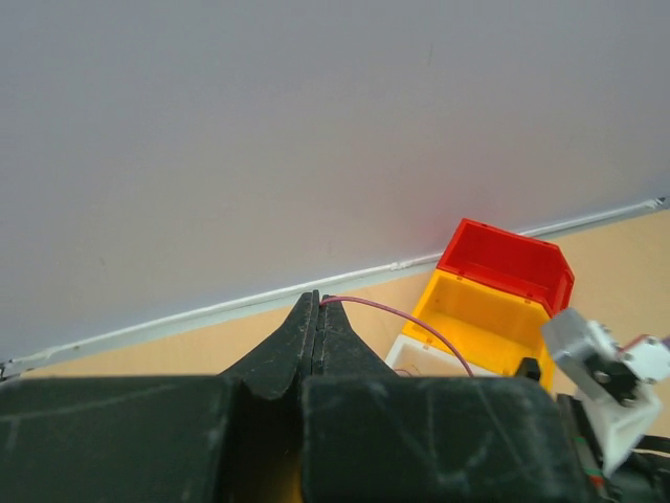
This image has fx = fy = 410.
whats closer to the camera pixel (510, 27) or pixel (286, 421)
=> Pixel (286, 421)
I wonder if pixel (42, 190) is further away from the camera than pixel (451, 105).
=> No
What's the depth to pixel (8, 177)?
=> Approx. 42.3cm
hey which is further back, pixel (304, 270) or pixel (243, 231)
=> Pixel (304, 270)
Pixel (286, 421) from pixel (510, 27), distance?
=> Approx. 53.6cm
